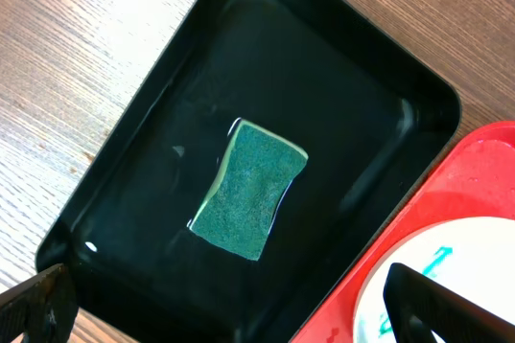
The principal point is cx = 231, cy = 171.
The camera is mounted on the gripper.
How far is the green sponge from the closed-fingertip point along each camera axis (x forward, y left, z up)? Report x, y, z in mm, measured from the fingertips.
(120, -23, 41)

